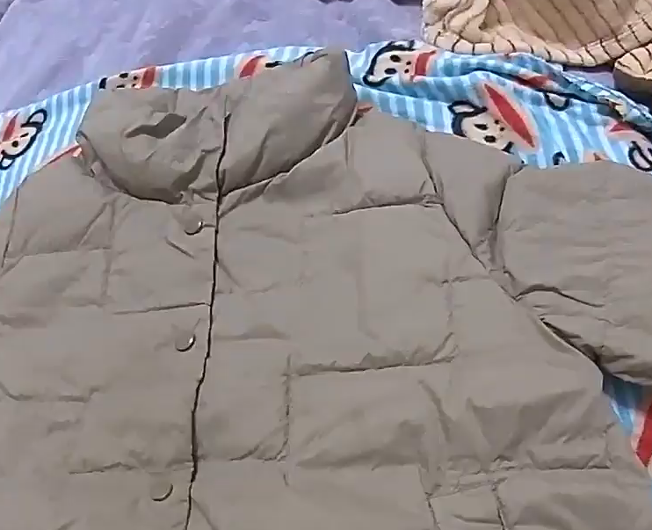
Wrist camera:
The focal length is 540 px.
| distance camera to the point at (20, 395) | 0.34 meters |
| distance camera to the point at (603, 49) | 0.49 meters |
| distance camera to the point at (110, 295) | 0.38 meters |
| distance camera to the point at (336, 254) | 0.37 meters |
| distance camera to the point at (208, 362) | 0.34 meters |
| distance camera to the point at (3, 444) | 0.32 meters |
